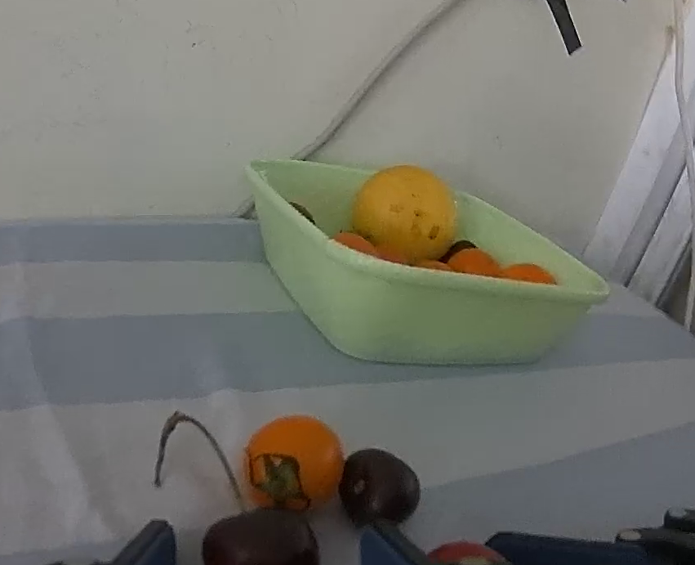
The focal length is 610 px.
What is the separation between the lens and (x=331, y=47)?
0.387 metres

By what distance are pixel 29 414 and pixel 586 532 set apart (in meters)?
0.211

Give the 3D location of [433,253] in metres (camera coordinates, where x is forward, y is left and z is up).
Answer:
(0.366, -0.052, 0.018)

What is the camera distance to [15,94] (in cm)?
29.6

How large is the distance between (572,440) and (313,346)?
130 mm

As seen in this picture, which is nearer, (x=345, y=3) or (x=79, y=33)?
(x=79, y=33)

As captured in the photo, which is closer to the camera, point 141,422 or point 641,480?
point 141,422

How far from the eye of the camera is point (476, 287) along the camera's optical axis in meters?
0.256

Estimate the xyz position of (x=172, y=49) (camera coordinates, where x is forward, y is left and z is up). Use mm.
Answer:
(335, 99, 142)

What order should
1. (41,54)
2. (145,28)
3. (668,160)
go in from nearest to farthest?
(41,54) → (145,28) → (668,160)

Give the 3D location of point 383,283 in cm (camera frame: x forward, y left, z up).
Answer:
(24.6, -1.4, 0.0)

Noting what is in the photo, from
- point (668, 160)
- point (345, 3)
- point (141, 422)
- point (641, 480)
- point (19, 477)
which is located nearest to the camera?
point (19, 477)

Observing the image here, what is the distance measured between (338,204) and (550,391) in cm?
17.7

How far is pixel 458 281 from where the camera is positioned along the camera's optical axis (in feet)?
0.819

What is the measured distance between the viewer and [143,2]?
1.017ft

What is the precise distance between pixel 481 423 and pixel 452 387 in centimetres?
2.5

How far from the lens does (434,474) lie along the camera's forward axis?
0.709 ft

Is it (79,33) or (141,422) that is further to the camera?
(79,33)

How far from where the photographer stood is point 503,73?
1.551ft

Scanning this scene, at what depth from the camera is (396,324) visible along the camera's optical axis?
10.32 inches

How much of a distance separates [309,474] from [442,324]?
0.121m

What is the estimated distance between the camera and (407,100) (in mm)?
441

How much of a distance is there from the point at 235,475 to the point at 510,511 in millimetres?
103
